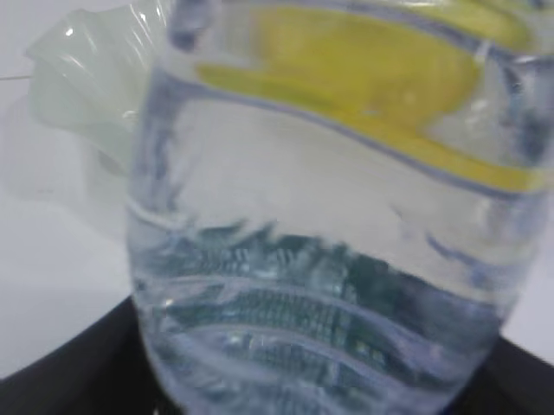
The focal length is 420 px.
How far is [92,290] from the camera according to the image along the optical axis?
172 millimetres

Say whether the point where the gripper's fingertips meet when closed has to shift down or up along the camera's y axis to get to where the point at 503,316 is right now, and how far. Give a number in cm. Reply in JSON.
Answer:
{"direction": "down", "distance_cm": 2.2}

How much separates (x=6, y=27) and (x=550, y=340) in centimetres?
43.8

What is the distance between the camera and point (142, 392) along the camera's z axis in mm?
96

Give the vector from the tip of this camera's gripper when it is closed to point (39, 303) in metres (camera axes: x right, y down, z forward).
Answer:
(-0.094, 0.011, 0.045)

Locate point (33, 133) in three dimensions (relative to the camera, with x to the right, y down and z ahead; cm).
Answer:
(-14.2, -3.5, 25.0)

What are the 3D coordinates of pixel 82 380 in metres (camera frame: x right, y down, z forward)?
(-0.032, 0.031, 0.071)

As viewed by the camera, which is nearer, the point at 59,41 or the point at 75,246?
the point at 75,246

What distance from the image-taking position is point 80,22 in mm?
248

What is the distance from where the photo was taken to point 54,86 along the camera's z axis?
0.211 metres

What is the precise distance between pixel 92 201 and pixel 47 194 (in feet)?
0.073

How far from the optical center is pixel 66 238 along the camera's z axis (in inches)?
7.56

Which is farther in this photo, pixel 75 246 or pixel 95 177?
pixel 95 177

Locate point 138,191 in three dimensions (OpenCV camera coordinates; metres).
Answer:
(-0.071, -0.001, 0.217)

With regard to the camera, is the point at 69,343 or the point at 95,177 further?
the point at 95,177

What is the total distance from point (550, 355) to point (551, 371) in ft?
0.408

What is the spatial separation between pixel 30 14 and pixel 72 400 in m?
0.425

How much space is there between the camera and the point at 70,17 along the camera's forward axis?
0.800ft

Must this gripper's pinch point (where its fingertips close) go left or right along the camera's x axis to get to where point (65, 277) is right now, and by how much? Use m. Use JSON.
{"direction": "left", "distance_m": 0.089}

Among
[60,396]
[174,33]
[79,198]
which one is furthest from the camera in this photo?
[174,33]

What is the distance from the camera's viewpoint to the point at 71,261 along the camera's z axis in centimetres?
18.2

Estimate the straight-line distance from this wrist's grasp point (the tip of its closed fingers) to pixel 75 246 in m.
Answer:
0.114

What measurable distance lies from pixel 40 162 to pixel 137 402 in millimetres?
179

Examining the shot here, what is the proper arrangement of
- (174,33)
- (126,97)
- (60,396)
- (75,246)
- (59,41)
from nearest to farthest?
(60,396)
(75,246)
(59,41)
(126,97)
(174,33)

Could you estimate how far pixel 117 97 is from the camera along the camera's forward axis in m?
0.258

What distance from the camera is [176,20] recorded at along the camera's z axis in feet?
0.980
